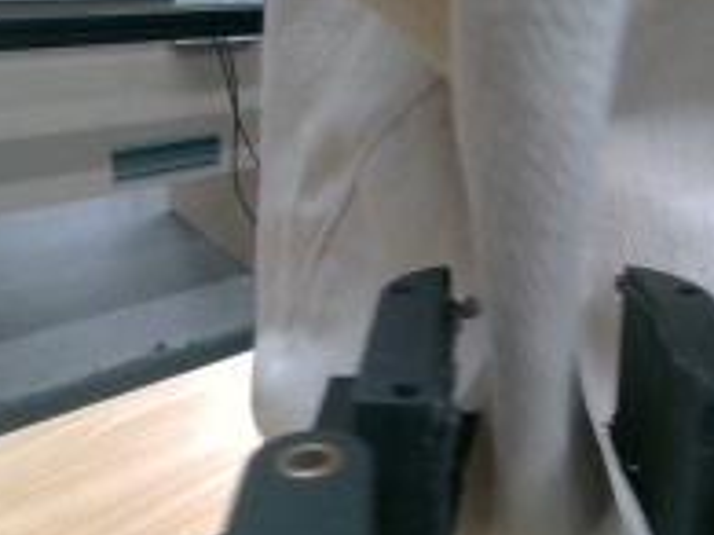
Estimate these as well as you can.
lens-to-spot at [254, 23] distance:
5 ft
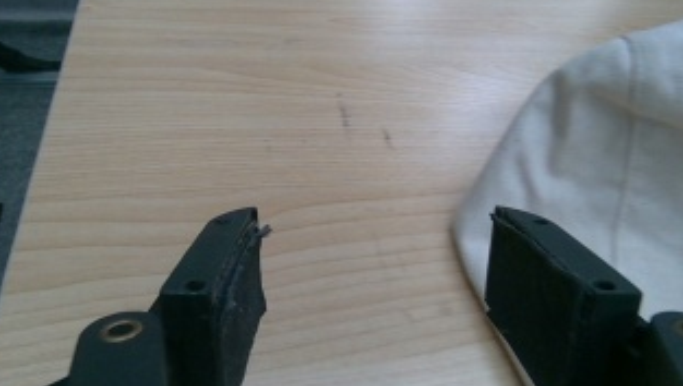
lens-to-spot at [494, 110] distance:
1 ft
